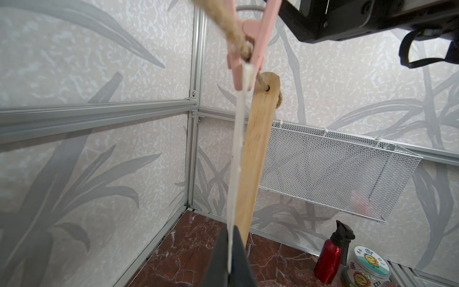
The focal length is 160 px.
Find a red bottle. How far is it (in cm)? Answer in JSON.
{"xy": [333, 254], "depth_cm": 43.3}
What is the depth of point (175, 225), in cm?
55.7
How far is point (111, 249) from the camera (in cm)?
37.3
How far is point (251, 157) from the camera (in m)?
0.191
